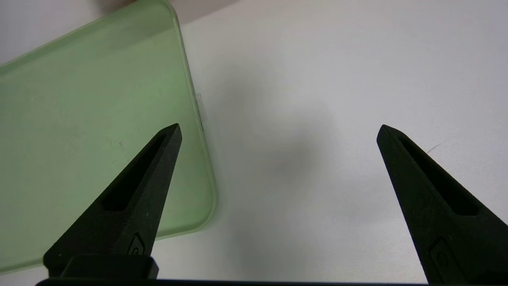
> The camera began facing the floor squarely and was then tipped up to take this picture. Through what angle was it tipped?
Around 16 degrees
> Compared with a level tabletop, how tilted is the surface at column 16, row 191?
Around 0 degrees
